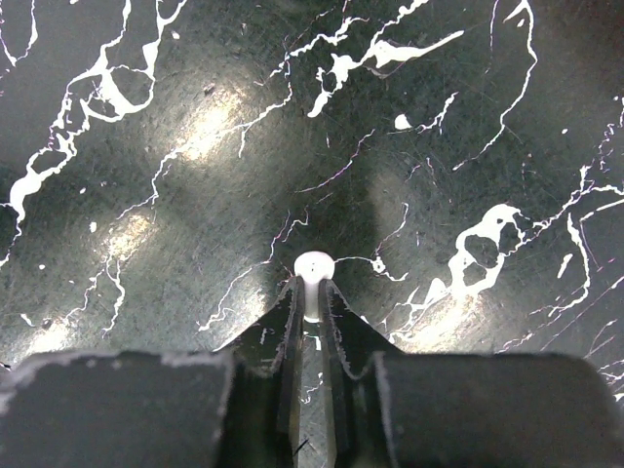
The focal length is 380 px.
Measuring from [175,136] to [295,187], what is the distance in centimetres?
5.2

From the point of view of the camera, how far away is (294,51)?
144 millimetres

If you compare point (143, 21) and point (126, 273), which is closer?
point (143, 21)

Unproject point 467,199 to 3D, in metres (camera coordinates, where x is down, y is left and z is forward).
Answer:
(-0.016, -0.061, 0.154)

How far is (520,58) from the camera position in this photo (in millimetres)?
143

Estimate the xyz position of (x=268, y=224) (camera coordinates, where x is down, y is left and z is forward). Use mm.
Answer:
(-6, 19, 157)

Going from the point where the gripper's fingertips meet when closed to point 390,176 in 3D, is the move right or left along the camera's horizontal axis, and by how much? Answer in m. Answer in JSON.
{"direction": "right", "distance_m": 0.032}

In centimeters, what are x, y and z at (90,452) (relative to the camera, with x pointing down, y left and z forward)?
(1.7, 1.8, 2.9)

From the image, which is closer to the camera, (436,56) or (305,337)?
(436,56)

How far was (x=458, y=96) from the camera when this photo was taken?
5.74 inches

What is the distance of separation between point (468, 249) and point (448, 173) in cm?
3.3

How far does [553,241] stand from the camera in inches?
6.16

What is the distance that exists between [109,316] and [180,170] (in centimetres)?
7.3

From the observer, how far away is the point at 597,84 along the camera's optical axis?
144 mm

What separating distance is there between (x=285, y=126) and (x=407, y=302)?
0.09 metres

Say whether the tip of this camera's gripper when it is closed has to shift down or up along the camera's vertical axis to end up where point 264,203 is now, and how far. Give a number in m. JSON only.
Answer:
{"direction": "up", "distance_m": 0.034}

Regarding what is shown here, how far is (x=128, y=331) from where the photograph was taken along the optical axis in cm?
16.8

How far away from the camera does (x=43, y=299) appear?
165 mm

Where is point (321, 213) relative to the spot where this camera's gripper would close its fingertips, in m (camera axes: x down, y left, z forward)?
(-0.030, -0.004, 0.007)

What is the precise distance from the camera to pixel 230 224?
15.7 cm

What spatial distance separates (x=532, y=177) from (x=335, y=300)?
0.10 meters

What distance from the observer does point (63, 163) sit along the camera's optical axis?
15.3 cm

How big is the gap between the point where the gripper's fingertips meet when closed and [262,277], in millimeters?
24

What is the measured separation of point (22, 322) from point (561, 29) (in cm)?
25.1
